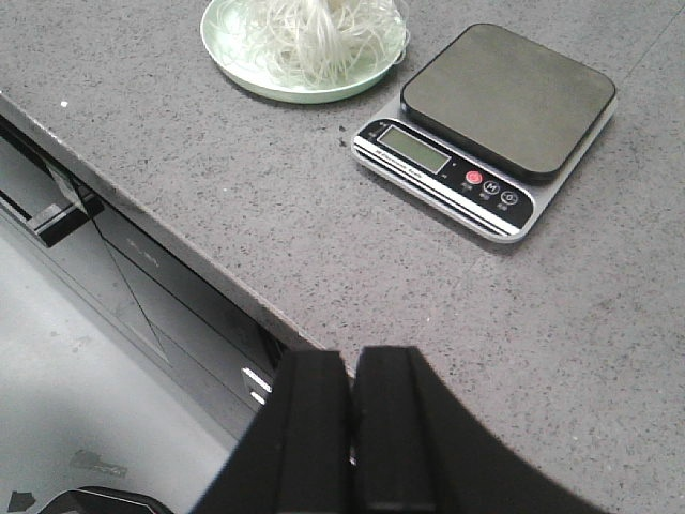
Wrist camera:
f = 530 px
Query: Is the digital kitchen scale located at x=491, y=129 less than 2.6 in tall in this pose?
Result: Yep.
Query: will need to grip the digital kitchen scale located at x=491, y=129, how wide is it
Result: The real width of the digital kitchen scale located at x=491, y=129 is roughly 5.6 in.
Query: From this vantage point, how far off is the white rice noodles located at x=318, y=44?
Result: Measured from the camera, the white rice noodles located at x=318, y=44 is 16.7 in away.
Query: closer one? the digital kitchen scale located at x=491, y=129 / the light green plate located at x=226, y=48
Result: Looking at the digital kitchen scale located at x=491, y=129 and the light green plate located at x=226, y=48, what sits nearer the lens is the digital kitchen scale.
